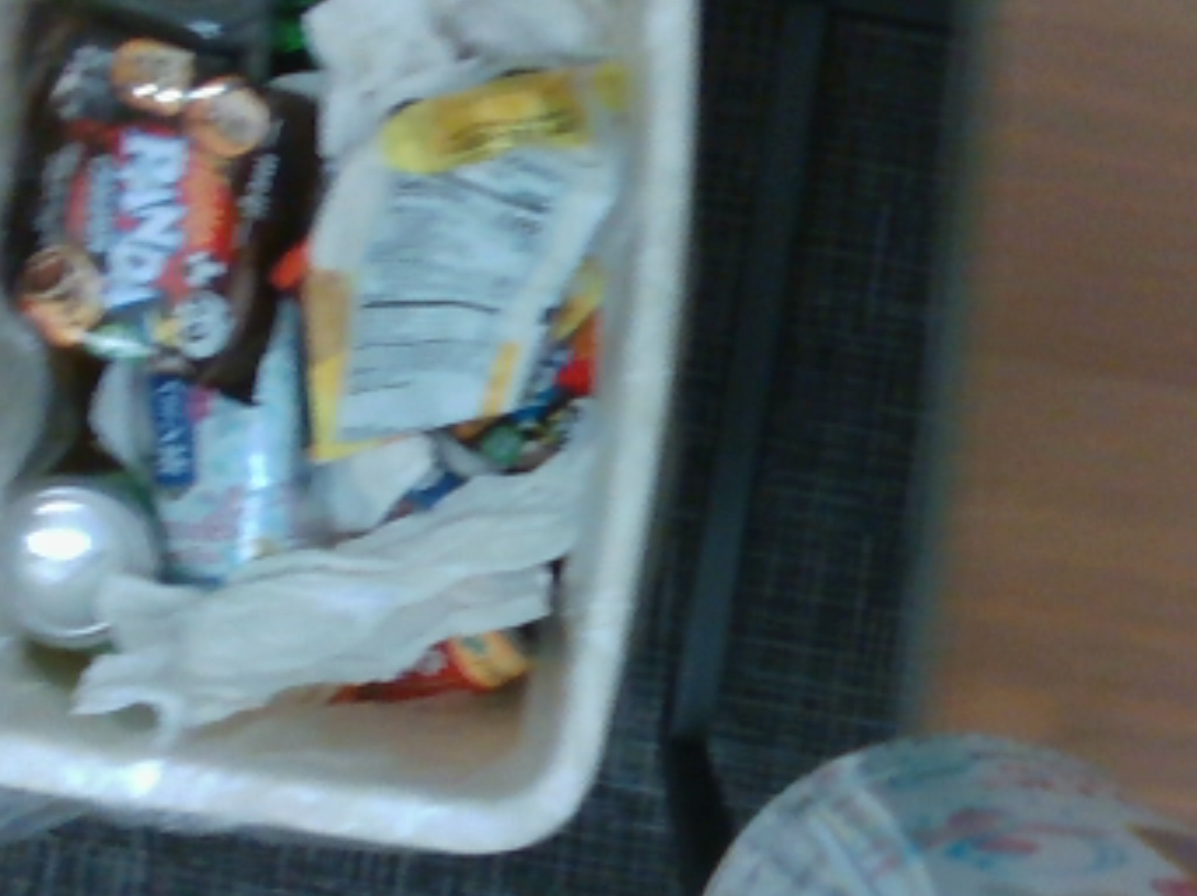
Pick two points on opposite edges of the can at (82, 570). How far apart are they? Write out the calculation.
Physical size ≈ 5.8 cm
Edge pixels: (82, 477), (82, 649)
Size in the image = 649 - 477 = 172 px
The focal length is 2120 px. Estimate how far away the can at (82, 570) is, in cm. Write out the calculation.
Depth = focal length × physical size / size in the image = 2120 × 5.8 / 172 = 71.5 cm
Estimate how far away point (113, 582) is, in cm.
70.9
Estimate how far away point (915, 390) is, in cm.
108.0
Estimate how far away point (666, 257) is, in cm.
69.7
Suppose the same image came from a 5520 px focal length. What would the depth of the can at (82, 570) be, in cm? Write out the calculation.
Depth = focal length × physical size / size in the image = 5520 × 5.8 / 172 = 186.1 cm
